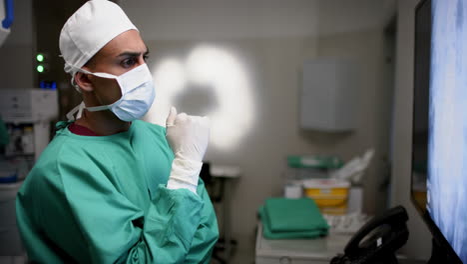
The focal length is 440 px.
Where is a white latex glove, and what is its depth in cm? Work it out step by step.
Location: (187, 148)
Edge pixels: (186, 188), (188, 115)
Span in the image = sqrt((188 - 186)^2 + (188 - 115)^2) = 73 px
Real span ≈ 14.3 cm
Distance from the camera = focal length * real span / span in the image = 440 * 14.3 / 73 = 86.2 cm
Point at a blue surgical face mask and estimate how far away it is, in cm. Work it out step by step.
Location: (130, 94)
Edge pixels: (69, 118), (153, 83)
Span in the image = sqrt((153 - 69)^2 + (118 - 83)^2) = 91 px
Real span ≈ 18.1 cm
Distance from the camera = focal length * real span / span in the image = 440 * 18.1 / 91 = 87.5 cm
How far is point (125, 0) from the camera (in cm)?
117.4
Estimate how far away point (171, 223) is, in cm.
79.1
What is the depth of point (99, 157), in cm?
83.9
